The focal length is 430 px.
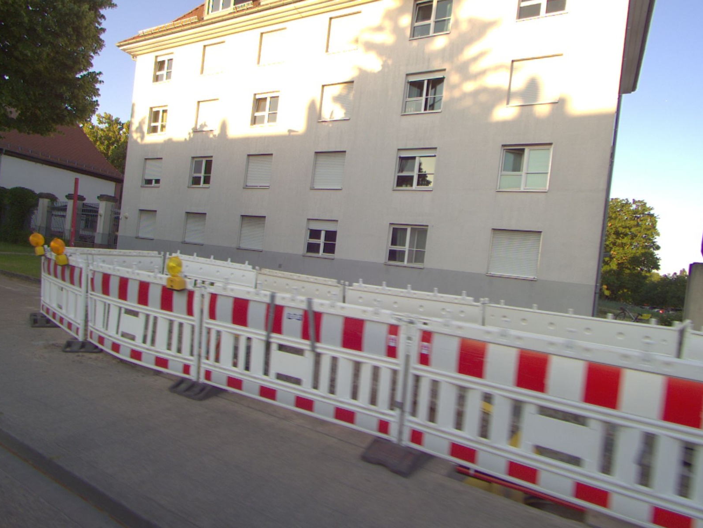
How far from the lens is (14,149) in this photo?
111 feet

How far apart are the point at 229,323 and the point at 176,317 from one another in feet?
2.40

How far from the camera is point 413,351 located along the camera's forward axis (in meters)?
6.55

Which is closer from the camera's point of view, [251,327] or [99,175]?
[251,327]

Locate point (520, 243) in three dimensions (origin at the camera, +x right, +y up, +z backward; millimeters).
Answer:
(5459, 625, -14143)

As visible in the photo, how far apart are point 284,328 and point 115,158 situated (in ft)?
182

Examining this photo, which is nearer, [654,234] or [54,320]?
[54,320]

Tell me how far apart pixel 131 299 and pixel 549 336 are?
5066mm

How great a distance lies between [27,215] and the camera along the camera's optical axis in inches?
1177

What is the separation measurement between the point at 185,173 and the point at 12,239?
56.2 feet

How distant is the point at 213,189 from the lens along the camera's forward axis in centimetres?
2091

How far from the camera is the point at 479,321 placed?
6.03 meters

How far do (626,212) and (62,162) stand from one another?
67875 millimetres

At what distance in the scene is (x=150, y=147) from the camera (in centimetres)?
2344

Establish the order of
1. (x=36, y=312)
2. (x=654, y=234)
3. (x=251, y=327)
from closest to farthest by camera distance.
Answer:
(x=251, y=327)
(x=36, y=312)
(x=654, y=234)

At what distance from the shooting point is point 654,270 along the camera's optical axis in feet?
204

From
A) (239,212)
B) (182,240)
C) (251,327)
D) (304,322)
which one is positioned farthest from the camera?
(182,240)

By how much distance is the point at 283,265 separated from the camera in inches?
729

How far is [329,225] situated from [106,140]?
166ft

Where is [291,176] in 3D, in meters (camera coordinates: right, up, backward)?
(-2.56, 3.61, -18.63)

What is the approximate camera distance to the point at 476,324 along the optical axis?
6062 millimetres

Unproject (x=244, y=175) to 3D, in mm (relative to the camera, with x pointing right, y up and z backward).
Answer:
(-4934, 3894, -19980)

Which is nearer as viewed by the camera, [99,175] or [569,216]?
[569,216]
